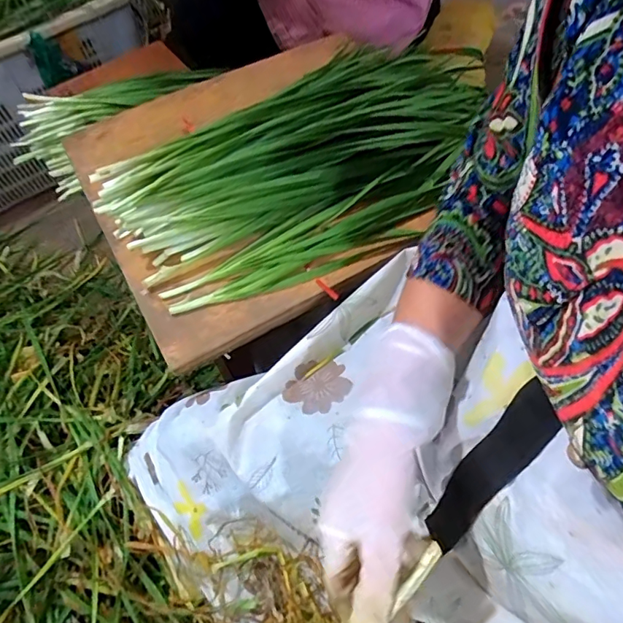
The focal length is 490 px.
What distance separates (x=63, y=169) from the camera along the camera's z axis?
2.524 ft

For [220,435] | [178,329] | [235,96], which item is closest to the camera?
[220,435]

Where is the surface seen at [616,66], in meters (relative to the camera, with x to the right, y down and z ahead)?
(0.113, -0.091, 0.182)

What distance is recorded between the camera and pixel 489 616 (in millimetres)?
351

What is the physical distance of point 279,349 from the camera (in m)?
0.791

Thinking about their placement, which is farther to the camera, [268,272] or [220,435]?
[268,272]

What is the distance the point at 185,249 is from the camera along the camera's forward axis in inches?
20.62

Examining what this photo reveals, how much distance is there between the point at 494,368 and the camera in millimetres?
319

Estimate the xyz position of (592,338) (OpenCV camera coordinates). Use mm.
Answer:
(117, 11, 204)

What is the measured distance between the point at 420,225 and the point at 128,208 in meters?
0.311

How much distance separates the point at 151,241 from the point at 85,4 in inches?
26.35

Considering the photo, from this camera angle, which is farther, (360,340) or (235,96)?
(235,96)

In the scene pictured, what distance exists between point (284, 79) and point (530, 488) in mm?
609

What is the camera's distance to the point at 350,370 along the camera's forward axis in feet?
1.528

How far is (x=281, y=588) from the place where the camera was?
495mm

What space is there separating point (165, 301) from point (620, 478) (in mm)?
420

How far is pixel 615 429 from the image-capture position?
0.195m

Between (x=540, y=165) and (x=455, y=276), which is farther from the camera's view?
(x=455, y=276)

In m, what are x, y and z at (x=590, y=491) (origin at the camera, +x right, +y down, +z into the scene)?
(0.143, 0.092, 0.251)

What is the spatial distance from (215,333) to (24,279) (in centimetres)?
75.2

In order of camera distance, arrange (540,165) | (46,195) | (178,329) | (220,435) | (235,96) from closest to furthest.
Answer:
(540,165) < (220,435) < (178,329) < (235,96) < (46,195)

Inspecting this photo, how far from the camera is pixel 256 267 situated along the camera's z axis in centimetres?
51.4

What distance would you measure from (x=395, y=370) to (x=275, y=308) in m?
0.210
